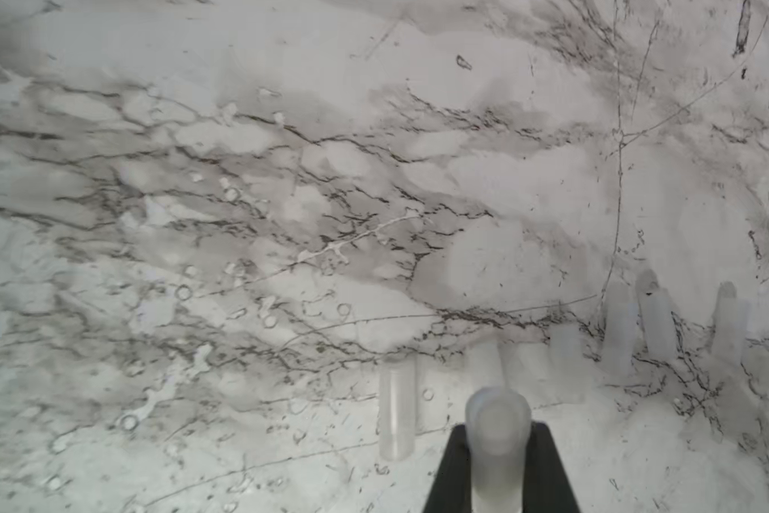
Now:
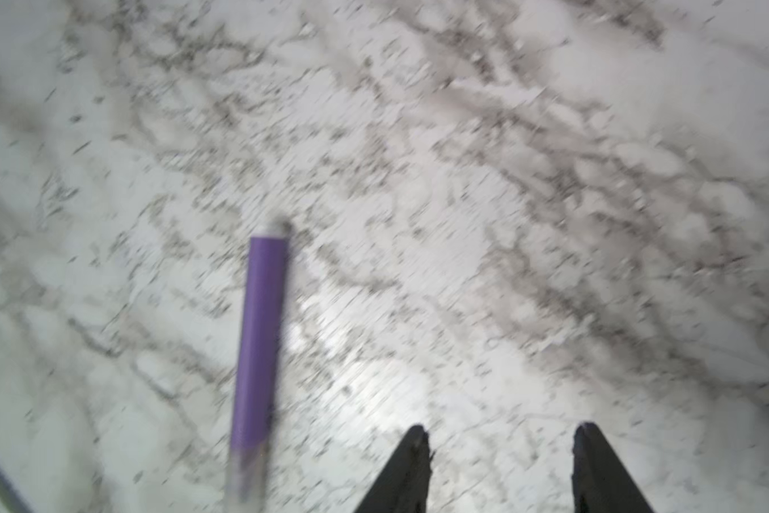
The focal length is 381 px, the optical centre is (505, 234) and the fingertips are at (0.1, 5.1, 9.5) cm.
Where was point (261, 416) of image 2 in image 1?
out of view
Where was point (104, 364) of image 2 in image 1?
out of view
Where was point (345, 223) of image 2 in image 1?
out of view
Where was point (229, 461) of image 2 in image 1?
out of view
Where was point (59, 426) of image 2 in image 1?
out of view
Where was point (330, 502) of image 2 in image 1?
out of view
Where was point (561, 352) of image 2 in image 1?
[177, 406]
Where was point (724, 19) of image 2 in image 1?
out of view
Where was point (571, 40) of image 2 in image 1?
[60, 2]
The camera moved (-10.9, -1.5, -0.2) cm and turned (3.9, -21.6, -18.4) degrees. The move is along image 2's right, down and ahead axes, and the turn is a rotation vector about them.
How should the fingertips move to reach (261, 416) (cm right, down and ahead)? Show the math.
Same point in image 1: out of view, so can't triangulate
Depth by eye ≈ 18.2 cm
Right of the camera ≈ -11.6 cm
Down from the camera ≈ 8.1 cm
From the fingertips = (right, down, depth) - fingertips = (-11.6, 8.1, 18.2) - (0.1, 5.1, 9.5) = (-11.7, 3.0, 8.7) cm
Between the fingers? no
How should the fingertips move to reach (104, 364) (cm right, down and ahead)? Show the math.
Same point in image 1: out of view, so can't triangulate
Depth by eye ≈ 19.4 cm
Right of the camera ≈ -20.5 cm
Down from the camera ≈ 6.2 cm
From the fingertips = (right, down, depth) - fingertips = (-20.5, 6.2, 19.4) - (0.1, 5.1, 9.5) = (-20.6, 1.1, 9.9) cm
Between the fingers? no
